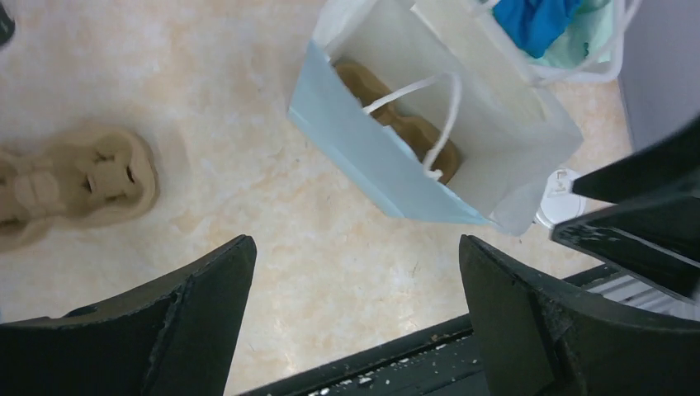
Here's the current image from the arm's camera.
Between the bag at 516,134 and the lid at 562,206, the end-of-arm tool is nearest to the bag.
The distance separating the brown cup carrier at 83,185 from the fingertips is 40.2 centimeters.
